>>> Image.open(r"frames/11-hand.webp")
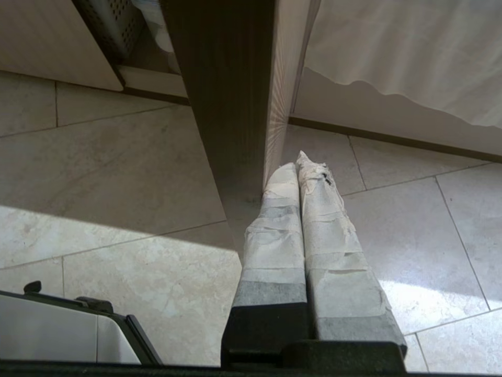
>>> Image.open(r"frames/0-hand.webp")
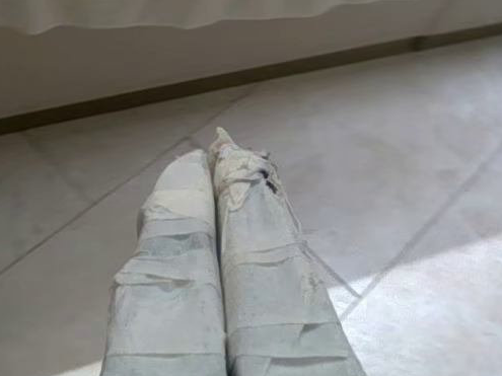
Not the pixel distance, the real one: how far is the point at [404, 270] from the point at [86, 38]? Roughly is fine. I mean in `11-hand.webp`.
0.86m.
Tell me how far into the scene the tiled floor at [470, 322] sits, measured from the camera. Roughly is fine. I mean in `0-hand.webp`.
0.95m.
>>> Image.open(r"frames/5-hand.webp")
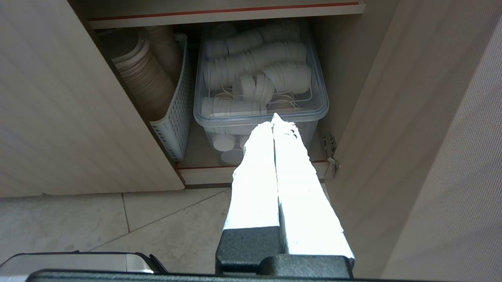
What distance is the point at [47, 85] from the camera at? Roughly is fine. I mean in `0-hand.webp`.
0.85m.
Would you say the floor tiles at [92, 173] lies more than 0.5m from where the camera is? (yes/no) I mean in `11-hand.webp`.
Yes.
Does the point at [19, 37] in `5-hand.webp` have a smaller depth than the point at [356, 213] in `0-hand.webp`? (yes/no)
Yes.
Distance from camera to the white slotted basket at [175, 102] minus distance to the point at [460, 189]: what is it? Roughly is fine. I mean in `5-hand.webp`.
0.38m.
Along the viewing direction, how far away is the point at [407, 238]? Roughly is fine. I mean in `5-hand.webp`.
0.36m.
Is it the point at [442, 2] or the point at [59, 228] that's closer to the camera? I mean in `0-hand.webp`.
The point at [59, 228].
